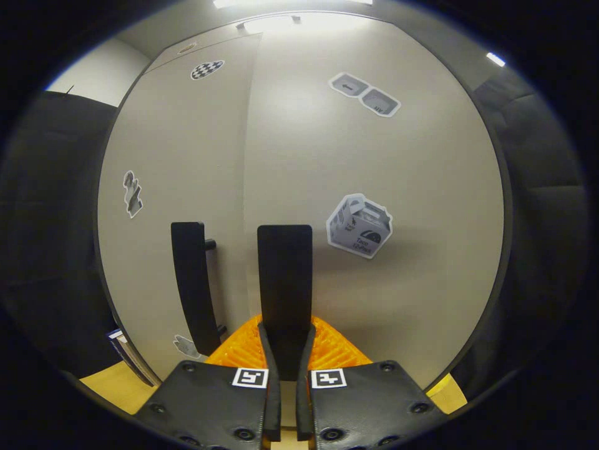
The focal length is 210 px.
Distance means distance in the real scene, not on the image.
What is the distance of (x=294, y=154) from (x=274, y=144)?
0.78 inches

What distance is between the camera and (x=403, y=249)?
0.134 metres

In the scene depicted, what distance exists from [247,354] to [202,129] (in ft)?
0.693

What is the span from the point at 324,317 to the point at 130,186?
27.1cm

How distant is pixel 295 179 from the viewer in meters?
0.143

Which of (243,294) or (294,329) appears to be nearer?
(294,329)

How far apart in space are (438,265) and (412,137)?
118 millimetres

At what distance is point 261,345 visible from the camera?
0.289 ft

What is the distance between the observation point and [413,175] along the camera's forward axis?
0.132m

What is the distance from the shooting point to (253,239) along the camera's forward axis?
150 millimetres

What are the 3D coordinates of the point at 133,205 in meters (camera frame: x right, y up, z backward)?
(-0.200, 0.029, -0.179)

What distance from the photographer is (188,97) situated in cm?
16.2

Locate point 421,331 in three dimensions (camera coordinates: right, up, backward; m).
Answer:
(0.115, -0.110, -0.135)

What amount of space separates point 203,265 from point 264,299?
0.170 feet

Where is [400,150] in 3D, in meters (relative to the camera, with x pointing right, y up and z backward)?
(0.080, 0.066, -0.132)

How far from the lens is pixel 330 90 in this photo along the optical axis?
0.136 meters

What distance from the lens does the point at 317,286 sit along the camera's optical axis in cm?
14.3

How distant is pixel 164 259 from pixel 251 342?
0.148m

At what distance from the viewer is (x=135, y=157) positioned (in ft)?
0.576

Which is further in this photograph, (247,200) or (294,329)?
(247,200)

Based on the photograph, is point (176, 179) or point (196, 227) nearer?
point (196, 227)
